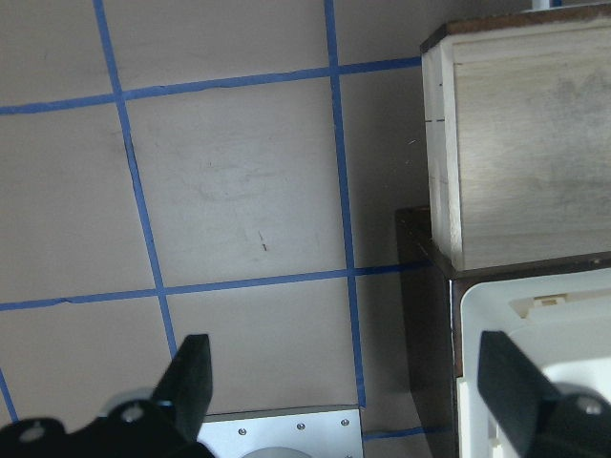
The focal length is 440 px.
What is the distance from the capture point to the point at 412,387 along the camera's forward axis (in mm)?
549

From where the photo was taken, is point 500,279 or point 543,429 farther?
point 500,279

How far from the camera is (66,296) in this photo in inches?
21.40

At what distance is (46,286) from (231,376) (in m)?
0.253

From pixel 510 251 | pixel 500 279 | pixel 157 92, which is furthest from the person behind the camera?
pixel 157 92

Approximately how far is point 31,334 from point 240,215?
12.15 inches

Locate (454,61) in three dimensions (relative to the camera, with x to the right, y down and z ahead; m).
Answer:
(0.110, -0.127, 0.332)

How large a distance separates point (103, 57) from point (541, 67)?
432mm

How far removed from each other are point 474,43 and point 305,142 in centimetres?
22.4

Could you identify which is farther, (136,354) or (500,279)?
(136,354)

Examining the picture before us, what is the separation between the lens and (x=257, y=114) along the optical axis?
0.494 m

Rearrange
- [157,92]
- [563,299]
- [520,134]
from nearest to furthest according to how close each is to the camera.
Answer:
[563,299] → [520,134] → [157,92]

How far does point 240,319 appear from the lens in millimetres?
551

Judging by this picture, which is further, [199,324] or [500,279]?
[199,324]

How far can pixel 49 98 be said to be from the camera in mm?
490

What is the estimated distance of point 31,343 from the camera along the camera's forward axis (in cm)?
55.8

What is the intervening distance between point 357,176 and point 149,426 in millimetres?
441

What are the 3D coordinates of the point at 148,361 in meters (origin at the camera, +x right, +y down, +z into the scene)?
(-0.203, 0.166, 0.564)

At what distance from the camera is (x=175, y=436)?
0.089 m

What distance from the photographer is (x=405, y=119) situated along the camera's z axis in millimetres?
497

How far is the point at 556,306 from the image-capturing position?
28.5 cm

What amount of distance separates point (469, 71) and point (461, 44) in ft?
0.108

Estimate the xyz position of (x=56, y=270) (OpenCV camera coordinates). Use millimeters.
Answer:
(-305, 48, 536)
